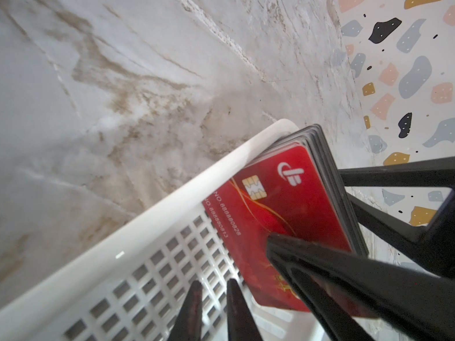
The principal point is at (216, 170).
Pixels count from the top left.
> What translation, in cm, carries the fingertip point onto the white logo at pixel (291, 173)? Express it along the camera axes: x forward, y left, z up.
(-1.8, -3.0, 5.3)
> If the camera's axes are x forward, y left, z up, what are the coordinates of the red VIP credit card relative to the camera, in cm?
(8.2, -2.8, -0.4)
